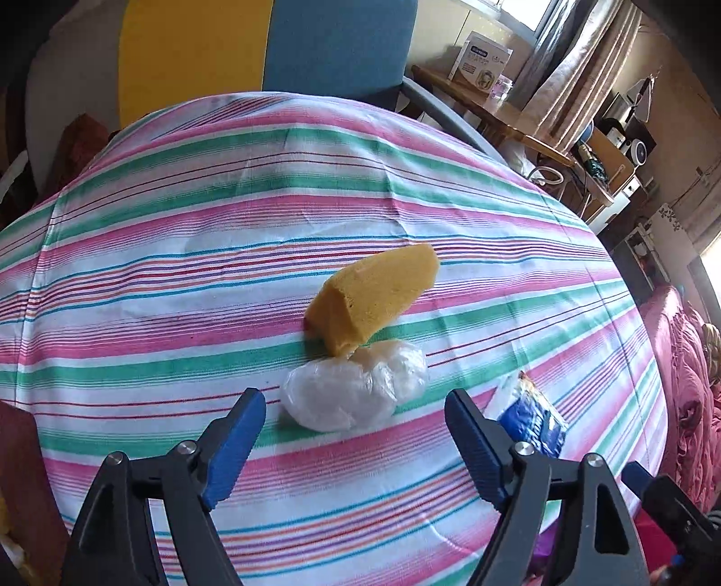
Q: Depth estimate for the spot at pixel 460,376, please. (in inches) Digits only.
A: 7.2
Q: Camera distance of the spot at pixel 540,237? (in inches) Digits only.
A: 11.8
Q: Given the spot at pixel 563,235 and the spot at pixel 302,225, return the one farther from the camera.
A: spot at pixel 563,235
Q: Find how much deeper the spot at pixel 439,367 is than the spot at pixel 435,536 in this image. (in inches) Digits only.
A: 2.2
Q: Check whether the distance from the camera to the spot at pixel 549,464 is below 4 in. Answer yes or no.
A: yes
